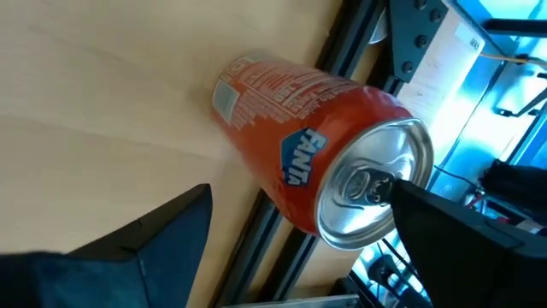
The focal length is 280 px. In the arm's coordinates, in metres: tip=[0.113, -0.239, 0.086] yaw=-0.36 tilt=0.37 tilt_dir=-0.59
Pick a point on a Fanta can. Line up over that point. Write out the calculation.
Fanta can: pixel (316, 167)
Where the gripper would land: (299, 200)
Error right in the image ≈ 0.000 m
Error up in the image ≈ 0.020 m
Image right, in the arm's axes = (cos(yaw), sin(yaw)) = (cos(-0.36), sin(-0.36)) = (0.936, -0.352)
Image up, in the arm's axes = (-sin(yaw), cos(yaw)) = (0.352, 0.936)
Move = error right · image right + error up · image up = 0.000 · (0.936, -0.352) + 0.020 · (0.352, 0.936) = (0.007, 0.019) m
New position = tip + move = (0.113, -0.239) + (0.007, 0.019) = (0.120, -0.220) m
Length of the move = √(0.007² + 0.019²) = 0.02025 m
Lined up before the move (within 0.02 m)? 0.02025 ≥ 0.02, so no
